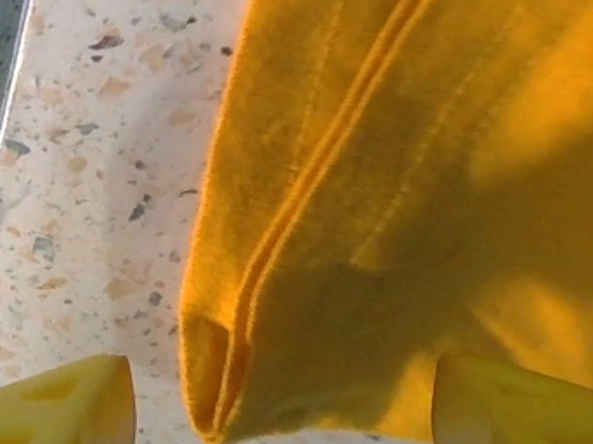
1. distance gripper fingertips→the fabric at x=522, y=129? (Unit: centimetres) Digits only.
5.3
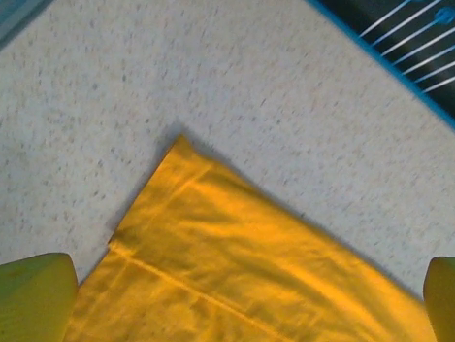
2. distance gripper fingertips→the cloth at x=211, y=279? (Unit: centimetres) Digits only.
25.4
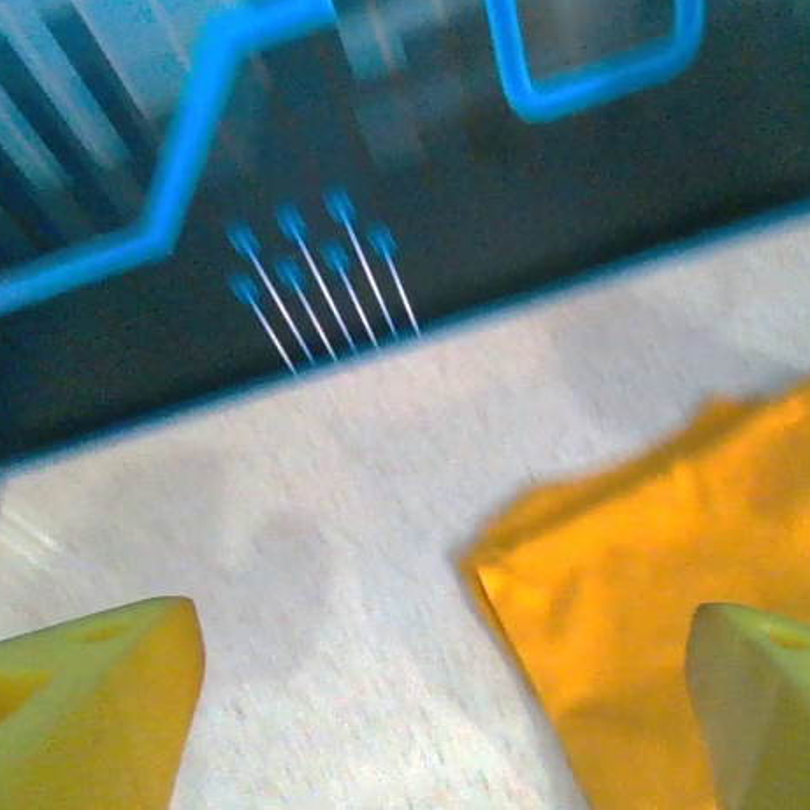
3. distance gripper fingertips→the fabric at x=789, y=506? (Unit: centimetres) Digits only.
35.1
